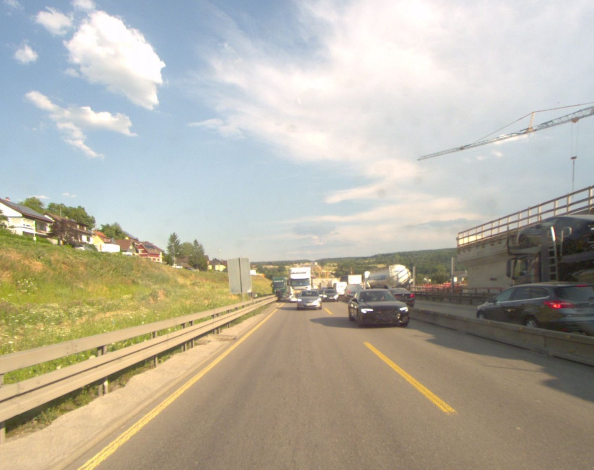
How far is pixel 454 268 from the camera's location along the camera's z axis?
139 ft

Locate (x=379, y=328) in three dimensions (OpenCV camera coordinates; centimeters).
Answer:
(320, 364, 1407)

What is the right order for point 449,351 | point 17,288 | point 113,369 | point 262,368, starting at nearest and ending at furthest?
point 113,369 < point 262,368 < point 449,351 < point 17,288

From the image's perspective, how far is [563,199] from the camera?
74.1 ft

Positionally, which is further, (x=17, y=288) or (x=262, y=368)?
(x=17, y=288)

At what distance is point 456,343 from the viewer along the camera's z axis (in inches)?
392

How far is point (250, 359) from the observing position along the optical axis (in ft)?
28.6

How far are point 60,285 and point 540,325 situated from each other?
3388 centimetres

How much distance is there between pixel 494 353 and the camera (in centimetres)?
839

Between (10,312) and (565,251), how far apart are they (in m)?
22.0

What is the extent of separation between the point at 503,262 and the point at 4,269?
3952 centimetres

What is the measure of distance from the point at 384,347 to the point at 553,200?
1982cm

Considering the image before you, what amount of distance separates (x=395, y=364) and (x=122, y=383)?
17.6 ft

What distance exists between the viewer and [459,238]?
37.1 metres

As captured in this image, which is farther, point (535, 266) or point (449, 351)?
point (535, 266)

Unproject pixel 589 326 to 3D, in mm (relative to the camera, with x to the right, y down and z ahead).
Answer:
(6248, 1966, 7712)

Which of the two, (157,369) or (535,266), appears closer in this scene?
(157,369)

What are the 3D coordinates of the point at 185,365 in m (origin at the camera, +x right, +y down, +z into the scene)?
(-2.46, 2.89, 7.93)

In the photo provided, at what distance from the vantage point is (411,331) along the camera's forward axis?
12935 millimetres

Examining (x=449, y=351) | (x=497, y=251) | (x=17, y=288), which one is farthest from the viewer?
(x=497, y=251)

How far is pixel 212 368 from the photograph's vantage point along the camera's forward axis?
25.7ft

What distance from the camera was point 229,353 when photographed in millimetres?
9628

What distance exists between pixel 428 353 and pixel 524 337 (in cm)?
208
